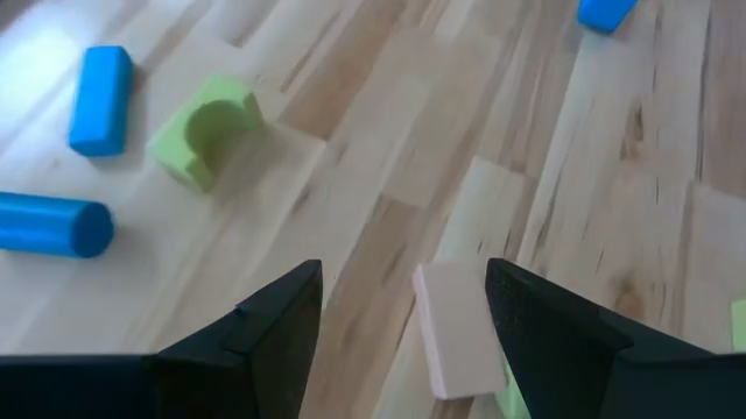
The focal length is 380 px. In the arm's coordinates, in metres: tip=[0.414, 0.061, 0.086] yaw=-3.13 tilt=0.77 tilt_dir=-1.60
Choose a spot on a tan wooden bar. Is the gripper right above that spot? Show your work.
Tan wooden bar: pixel (449, 329)
Where the gripper would land: (388, 326)
Error right in the picture ~ 0.027 m
Error up in the picture ~ -0.005 m
Picture right, in the arm's axes = (cos(yaw), sin(yaw)) = (cos(-3.13), sin(-3.13)) = (-1.000, -0.012)
Picture up, in the arm's axes = (-sin(yaw), cos(yaw)) = (0.012, -1.000)
Move = error right * picture right + error up * picture up = 0.027 * (-1.000, -0.012) + (-0.005) * (0.012, -1.000) = (-0.027, 0.005) m
Target = tip + move = (0.414, 0.061) + (-0.027, 0.005) = (0.387, 0.066) m
Length of the move = sqrt((-0.027)**2 + 0.005**2) = 0.027 m
Lined up (within 0.02 m)? 0.027 >= 0.02, so no
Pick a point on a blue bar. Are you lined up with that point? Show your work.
Blue bar: pixel (99, 83)
Where the gripper would land: (388, 326)
Error right in the picture ~ -0.181 m
Error up in the picture ~ 0.144 m
Picture right, in the arm's axes = (cos(yaw), sin(yaw)) = (cos(-3.13), sin(-3.13)) = (-1.000, -0.012)
Picture up, in the arm's axes = (-sin(yaw), cos(yaw)) = (0.012, -1.000)
Move = error right * picture right + error up * picture up = -0.181 * (-1.000, -0.012) + 0.144 * (0.012, -1.000) = (0.183, -0.142) m
Target = tip + move = (0.414, 0.061) + (0.183, -0.142) = (0.597, -0.081) m
Length of the move = sqrt(0.183**2 + (-0.142)**2) = 0.232 m
Lined up (within 0.02 m)? 0.232 >= 0.02, so no
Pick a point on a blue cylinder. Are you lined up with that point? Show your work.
Blue cylinder: pixel (53, 224)
Where the gripper would land: (388, 326)
Error right in the picture ~ -0.170 m
Error up in the picture ~ 0.044 m
Picture right, in the arm's axes = (cos(yaw), sin(yaw)) = (cos(-3.13), sin(-3.13)) = (-1.000, -0.012)
Picture up, in the arm's axes = (-sin(yaw), cos(yaw)) = (0.012, -1.000)
Move = error right * picture right + error up * picture up = -0.170 * (-1.000, -0.012) + 0.044 * (0.012, -1.000) = (0.171, -0.042) m
Target = tip + move = (0.414, 0.061) + (0.171, -0.042) = (0.585, 0.019) m
Length of the move = sqrt(0.171**2 + (-0.042)**2) = 0.176 m
Lined up (within 0.02 m)? 0.176 >= 0.02, so no
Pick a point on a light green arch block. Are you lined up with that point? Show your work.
Light green arch block: pixel (209, 128)
Where the gripper would land: (388, 326)
Error right in the picture ~ -0.107 m
Error up in the picture ~ 0.110 m
Picture right, in the arm's axes = (cos(yaw), sin(yaw)) = (cos(-3.13), sin(-3.13)) = (-1.000, -0.012)
Picture up, in the arm's axes = (-sin(yaw), cos(yaw)) = (0.012, -1.000)
Move = error right * picture right + error up * picture up = -0.107 * (-1.000, -0.012) + 0.110 * (0.012, -1.000) = (0.108, -0.109) m
Target = tip + move = (0.414, 0.061) + (0.108, -0.109) = (0.522, -0.048) m
Length of the move = sqrt(0.108**2 + (-0.109)**2) = 0.153 m
Lined up (within 0.02 m)? 0.153 >= 0.02, so no
